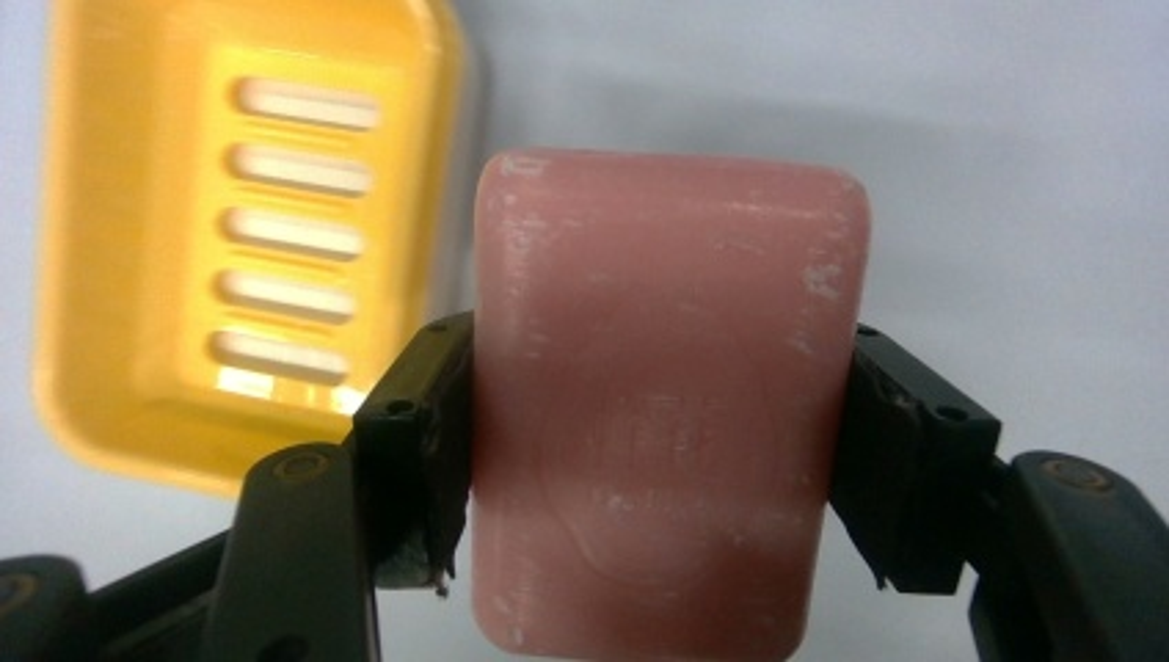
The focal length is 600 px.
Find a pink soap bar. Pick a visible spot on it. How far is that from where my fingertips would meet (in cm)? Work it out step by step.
Where the fingertips would meet: pixel (630, 365), depth ≈ 11.2 cm
Pink soap bar: pixel (671, 266), depth ≈ 6.4 cm
Ahead = object depth - fingertip depth = 6.4 - 11.2 = -4.8 cm
Right of the fingertips ≈ 0.1 cm
Down from the fingertips ≈ -1.3 cm
Distance = √(ahead² + right² + down²) = √((-4.8)² + 0.1² + (-1.3)²) = 5.0 cm
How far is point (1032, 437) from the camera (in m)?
0.157
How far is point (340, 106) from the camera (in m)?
0.155
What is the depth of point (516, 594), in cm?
7.5
